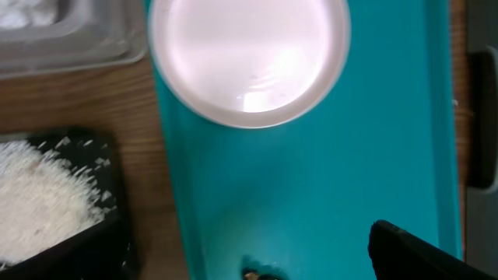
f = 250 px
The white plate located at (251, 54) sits twenty centimetres from the gripper's fingertips.
